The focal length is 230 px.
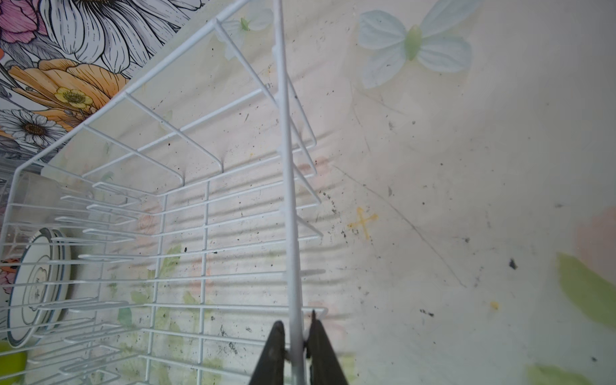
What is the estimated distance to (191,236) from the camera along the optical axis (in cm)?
27.9

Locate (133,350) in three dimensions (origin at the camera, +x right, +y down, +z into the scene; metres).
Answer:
(-0.235, 0.198, 0.280)

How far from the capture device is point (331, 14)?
26.1 centimetres

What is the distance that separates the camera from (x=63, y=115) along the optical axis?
0.53 m

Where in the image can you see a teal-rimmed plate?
(36, 287)

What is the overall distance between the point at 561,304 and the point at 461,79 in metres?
0.15

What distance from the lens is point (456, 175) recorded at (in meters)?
0.17

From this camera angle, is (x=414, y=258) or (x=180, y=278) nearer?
(x=414, y=258)

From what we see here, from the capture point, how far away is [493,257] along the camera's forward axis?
0.498 ft

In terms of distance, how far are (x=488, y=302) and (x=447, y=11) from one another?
21.6cm

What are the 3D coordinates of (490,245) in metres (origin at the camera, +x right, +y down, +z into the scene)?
(0.120, 0.033, 0.154)

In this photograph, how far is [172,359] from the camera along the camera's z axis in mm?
248

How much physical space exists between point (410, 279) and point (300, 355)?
0.12m

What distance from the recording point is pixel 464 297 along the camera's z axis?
153 millimetres

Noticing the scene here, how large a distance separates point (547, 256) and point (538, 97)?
0.323ft

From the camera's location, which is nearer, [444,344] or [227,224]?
[444,344]

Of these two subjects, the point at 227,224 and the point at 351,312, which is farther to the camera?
the point at 227,224

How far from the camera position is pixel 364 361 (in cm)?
16.7
